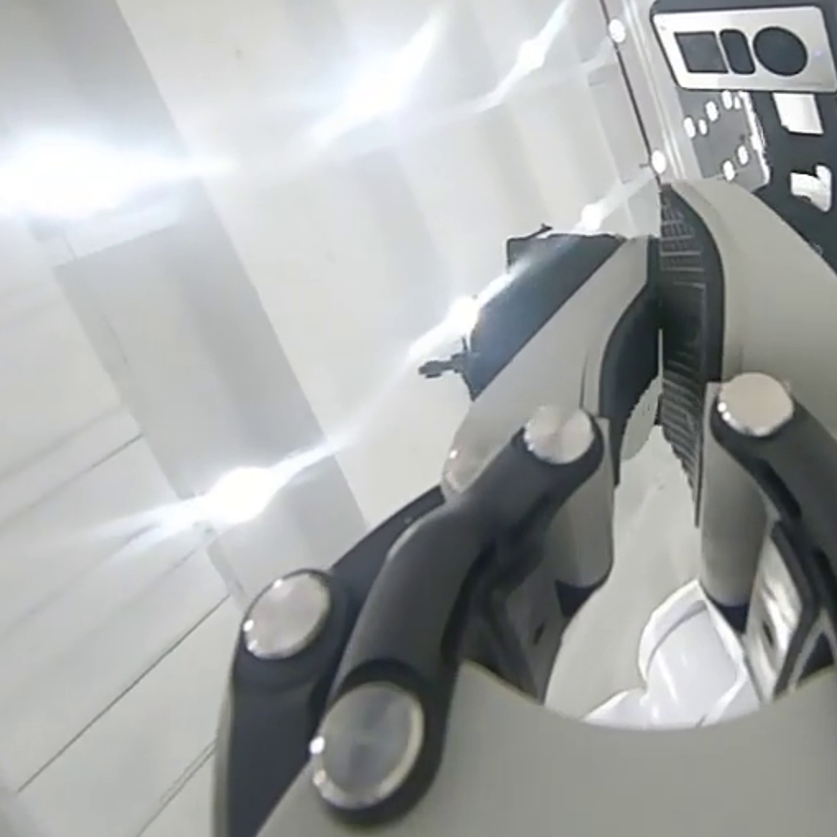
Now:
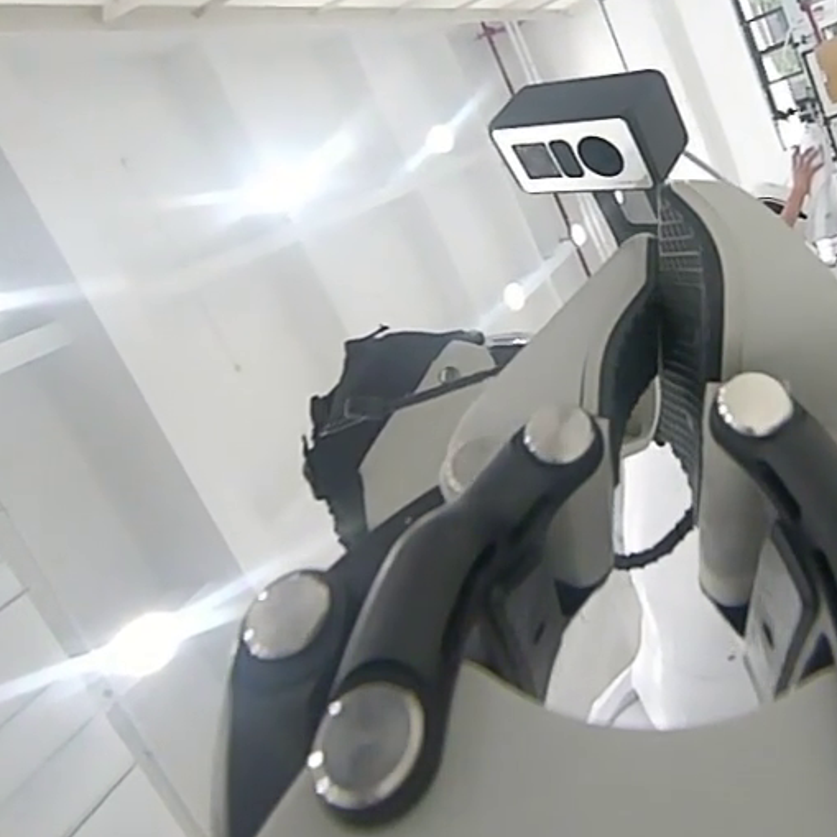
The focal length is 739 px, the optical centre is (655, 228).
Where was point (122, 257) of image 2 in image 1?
[234, 144]
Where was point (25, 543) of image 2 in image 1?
[145, 393]
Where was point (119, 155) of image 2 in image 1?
[234, 46]
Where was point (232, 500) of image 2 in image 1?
[321, 379]
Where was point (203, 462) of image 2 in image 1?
[297, 341]
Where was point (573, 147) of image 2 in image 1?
[748, 38]
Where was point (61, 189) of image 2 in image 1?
[183, 75]
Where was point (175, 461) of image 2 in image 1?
[273, 337]
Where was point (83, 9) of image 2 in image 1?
out of view
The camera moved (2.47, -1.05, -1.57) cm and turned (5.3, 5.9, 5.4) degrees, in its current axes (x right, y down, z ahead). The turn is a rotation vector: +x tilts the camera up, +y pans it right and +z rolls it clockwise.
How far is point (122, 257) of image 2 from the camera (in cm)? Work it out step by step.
Match in image 1: (234, 144)
Lens distortion: small
Corrected for the turn = (234, 144) rotated by (-5.3, -5.9, -5.4) degrees = (125, 256)
Disparity in x = 125 - 122 = 3 px, too small to triangulate
Depth ≈ 417.3 cm
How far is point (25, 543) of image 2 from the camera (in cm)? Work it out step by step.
Match in image 1: (145, 393)
Lens distortion: small
Corrected for the turn = (145, 393) rotated by (-5.3, -5.9, -5.4) degrees = (29, 541)
Disparity in x = 29 - 25 = 4 px, too small to triangulate
Depth ≈ 363.4 cm
